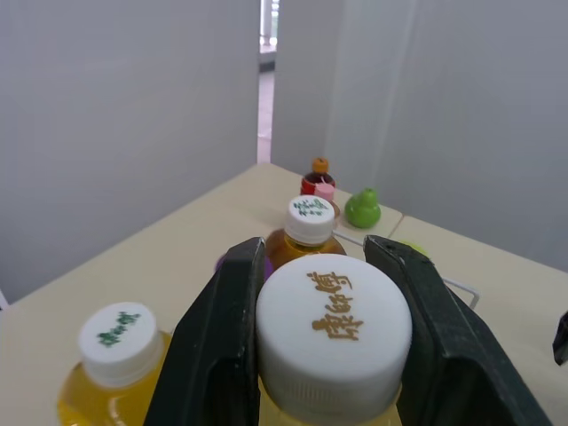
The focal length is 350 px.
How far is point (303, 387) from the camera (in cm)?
6.1
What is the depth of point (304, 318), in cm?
6.6
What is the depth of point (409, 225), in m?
0.683
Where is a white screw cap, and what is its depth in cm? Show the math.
Position in the image: (334, 321)
Endpoints: (258, 339), (410, 339)
Apparent span = 410 - 258 = 152 px
Real span ≈ 2.8 cm
Depth = focal length * real span / apparent span = 350 * 2.8 / 152 = 6.4 cm
